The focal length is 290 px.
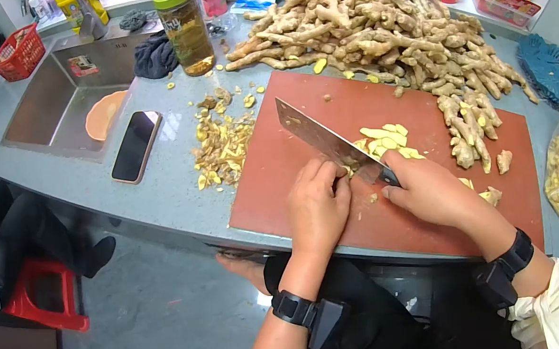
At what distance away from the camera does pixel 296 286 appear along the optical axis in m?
0.34

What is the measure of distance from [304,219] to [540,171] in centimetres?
47.3

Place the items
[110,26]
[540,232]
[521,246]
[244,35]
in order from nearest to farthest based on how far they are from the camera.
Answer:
[521,246] → [540,232] → [244,35] → [110,26]

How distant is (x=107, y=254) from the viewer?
4.074ft

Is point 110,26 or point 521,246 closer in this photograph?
point 521,246

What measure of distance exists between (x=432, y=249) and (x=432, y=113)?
0.24m

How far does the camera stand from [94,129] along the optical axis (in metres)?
0.77

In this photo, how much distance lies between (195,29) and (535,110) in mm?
737

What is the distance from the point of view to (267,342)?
32.1 cm

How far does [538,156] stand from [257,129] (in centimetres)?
55.1

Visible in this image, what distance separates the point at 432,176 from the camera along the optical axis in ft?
0.97

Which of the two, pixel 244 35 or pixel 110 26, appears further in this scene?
pixel 110 26

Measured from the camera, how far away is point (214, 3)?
0.61m

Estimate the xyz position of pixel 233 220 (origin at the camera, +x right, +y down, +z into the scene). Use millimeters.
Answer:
(-70, 69, 433)

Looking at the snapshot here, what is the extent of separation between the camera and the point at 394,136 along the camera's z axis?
0.44 m

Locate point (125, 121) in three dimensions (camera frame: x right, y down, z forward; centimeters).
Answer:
(-33.0, -10.7, 54.8)

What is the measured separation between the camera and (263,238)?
0.42 metres

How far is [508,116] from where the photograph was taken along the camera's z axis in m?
0.43

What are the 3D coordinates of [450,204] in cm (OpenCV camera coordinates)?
(18.3, 3.4, 27.4)

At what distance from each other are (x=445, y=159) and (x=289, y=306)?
1.094ft

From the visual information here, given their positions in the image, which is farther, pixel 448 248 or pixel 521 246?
pixel 448 248

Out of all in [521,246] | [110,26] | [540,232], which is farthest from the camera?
[110,26]

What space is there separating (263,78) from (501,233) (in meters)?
0.47
